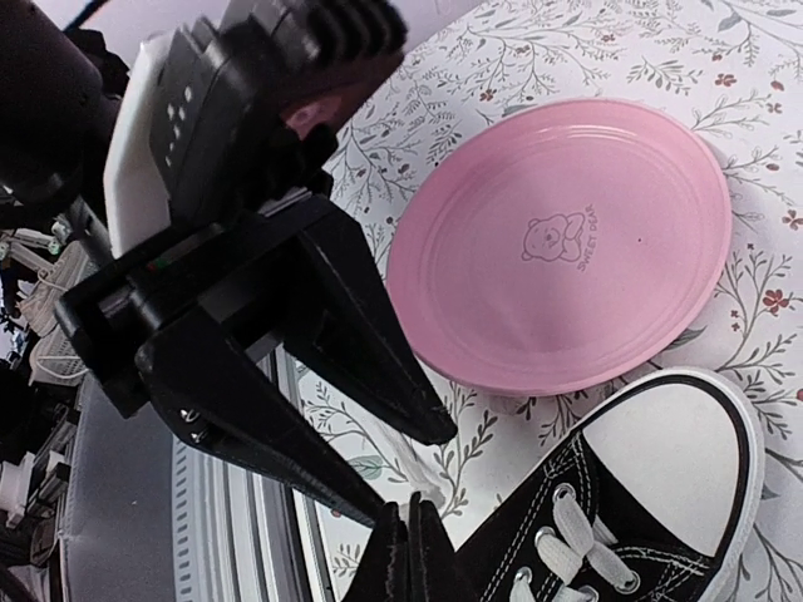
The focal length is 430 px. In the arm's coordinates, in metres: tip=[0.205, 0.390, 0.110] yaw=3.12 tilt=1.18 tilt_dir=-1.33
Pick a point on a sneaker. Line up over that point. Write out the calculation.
Sneaker: at (636, 511)
Going straight down, the gripper lands at: (510, 534)
Error right in the picture ≈ 0.047 m
Error up in the picture ≈ -0.002 m
Picture right, in the arm's axes = (cos(yaw), sin(yaw)) = (cos(3.12), sin(3.12)) = (-1.000, 0.022)
Picture up, in the arm's axes = (-sin(yaw), cos(yaw)) = (-0.022, -1.000)
Move = error right × picture right + error up × picture up = 0.047 × (-1.000, 0.022) + (-0.002) × (-0.022, -1.000) = (-0.047, 0.003) m
New position = tip + move = (0.205, 0.390) + (-0.047, 0.003) = (0.158, 0.393) m
Length of the move = √((-0.047)² + 0.003²) = 0.047 m
Lined up already (within 0.02 m)? 0.047 ≥ 0.02, so no
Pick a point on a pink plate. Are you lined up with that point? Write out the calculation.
Pink plate: at (561, 247)
Going straight down, the gripper lands at: (510, 534)
Error right in the picture ≈ 0.044 m
Error up in the picture ≈ 0.143 m
Picture right, in the arm's axes = (cos(yaw), sin(yaw)) = (cos(3.12), sin(3.12)) = (-1.000, 0.022)
Picture up, in the arm's axes = (-sin(yaw), cos(yaw)) = (-0.022, -1.000)
Move = error right × picture right + error up × picture up = 0.044 × (-1.000, 0.022) + 0.143 × (-0.022, -1.000) = (-0.047, -0.142) m
New position = tip + move = (0.205, 0.390) + (-0.047, -0.142) = (0.158, 0.248) m
Length of the move = √((-0.047)² + (-0.142)²) = 0.150 m
Lined up (within 0.02 m)? 0.150 ≥ 0.02, so no
